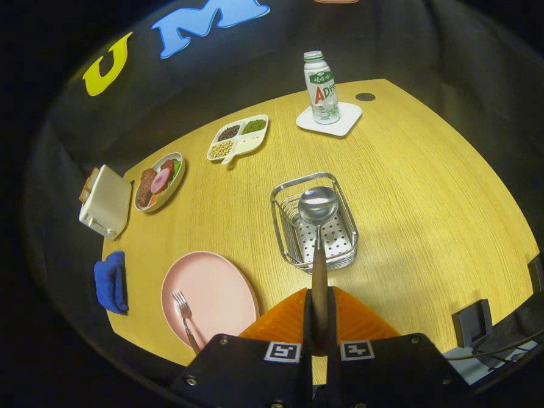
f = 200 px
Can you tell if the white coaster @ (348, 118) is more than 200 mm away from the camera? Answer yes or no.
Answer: Yes
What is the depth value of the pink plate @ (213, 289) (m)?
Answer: 0.274 m
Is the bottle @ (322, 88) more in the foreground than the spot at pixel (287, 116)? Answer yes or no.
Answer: Yes
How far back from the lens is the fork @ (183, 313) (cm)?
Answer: 26.7 cm
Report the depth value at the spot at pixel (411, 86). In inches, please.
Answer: 19.3 in
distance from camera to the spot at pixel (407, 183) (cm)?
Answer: 25.5 cm
